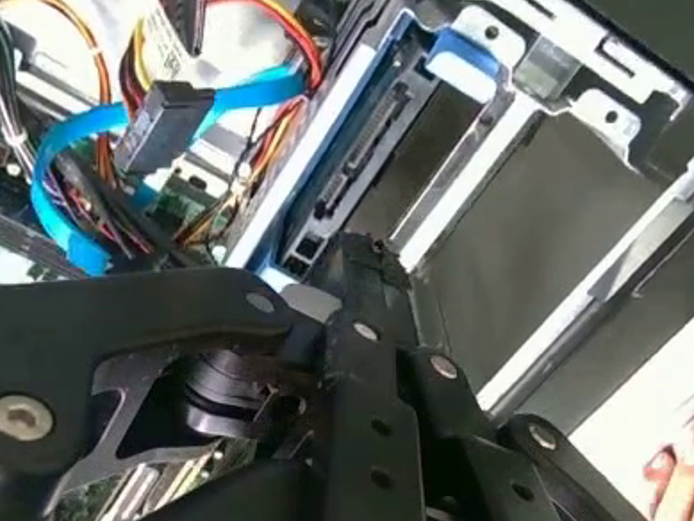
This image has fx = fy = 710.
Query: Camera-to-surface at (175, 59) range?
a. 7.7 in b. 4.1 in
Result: a
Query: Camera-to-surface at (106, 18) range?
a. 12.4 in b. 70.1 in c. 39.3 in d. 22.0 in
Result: a
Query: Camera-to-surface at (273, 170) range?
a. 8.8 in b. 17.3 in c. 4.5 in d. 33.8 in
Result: a
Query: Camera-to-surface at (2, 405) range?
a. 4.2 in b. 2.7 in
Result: b
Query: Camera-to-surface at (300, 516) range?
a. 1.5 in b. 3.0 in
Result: b
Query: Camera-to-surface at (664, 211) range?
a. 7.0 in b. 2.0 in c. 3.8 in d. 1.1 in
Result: a
